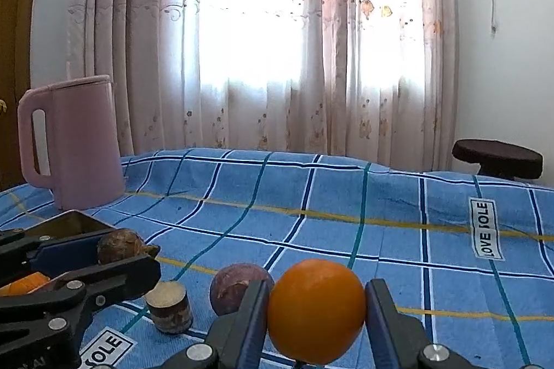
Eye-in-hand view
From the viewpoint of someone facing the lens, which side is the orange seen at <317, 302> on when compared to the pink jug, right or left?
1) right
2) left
2) left
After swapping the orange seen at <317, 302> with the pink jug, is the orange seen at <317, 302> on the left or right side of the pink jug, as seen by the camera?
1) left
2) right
1) left
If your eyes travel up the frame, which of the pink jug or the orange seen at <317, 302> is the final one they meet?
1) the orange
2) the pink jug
2) the pink jug
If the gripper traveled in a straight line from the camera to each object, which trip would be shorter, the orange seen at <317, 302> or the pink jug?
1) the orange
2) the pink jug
1) the orange
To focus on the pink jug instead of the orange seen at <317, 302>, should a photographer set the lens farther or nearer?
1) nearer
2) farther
2) farther
